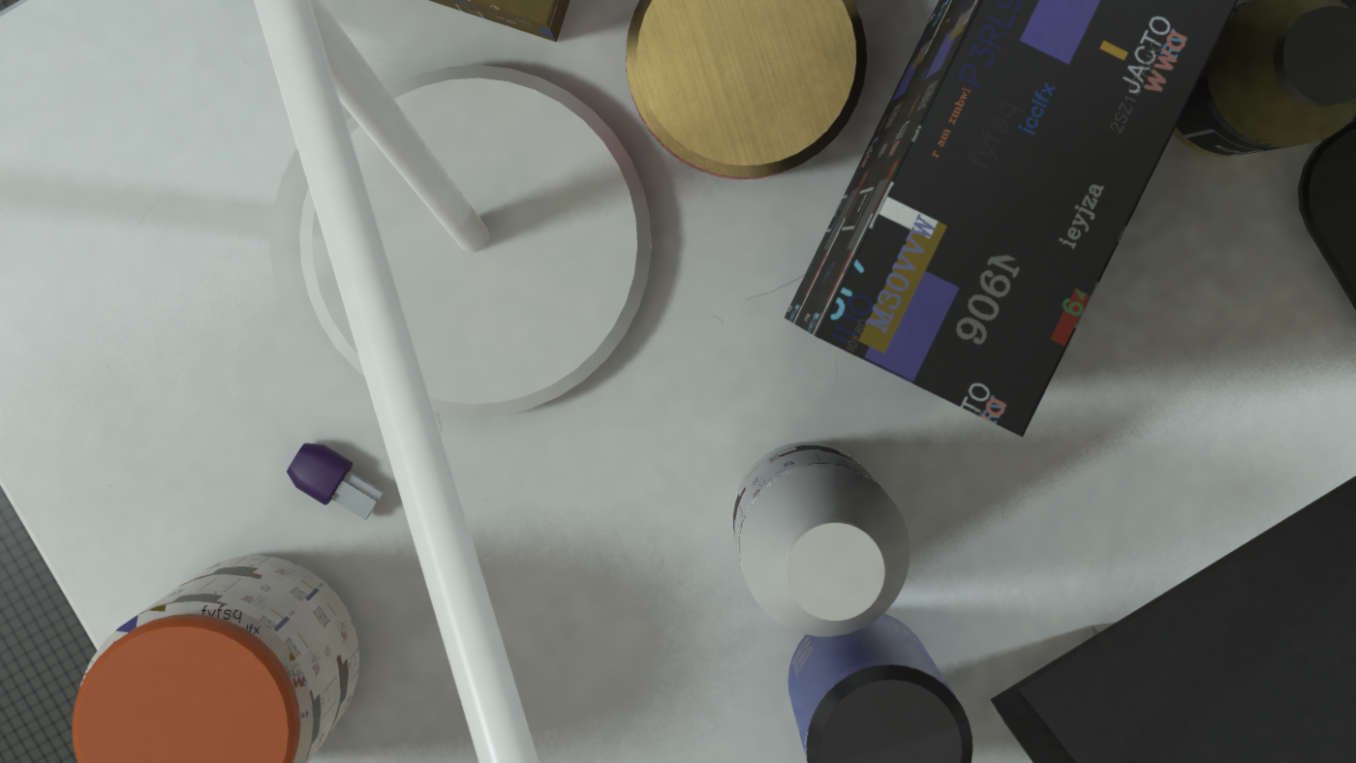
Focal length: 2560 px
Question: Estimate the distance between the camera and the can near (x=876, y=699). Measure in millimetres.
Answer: Depth: 809 millimetres.

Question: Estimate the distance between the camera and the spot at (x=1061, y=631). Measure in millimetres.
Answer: Depth: 943 millimetres.

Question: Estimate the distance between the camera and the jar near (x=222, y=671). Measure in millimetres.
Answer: Depth: 794 millimetres.

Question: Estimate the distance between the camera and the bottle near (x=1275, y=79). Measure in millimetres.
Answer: Depth: 801 millimetres.

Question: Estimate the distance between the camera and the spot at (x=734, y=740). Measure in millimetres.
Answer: Depth: 945 millimetres.

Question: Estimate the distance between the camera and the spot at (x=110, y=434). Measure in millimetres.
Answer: Depth: 938 millimetres.

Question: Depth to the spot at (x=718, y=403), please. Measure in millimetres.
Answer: About 939 millimetres from the camera.

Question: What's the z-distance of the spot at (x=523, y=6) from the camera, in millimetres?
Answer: It's 861 millimetres away.

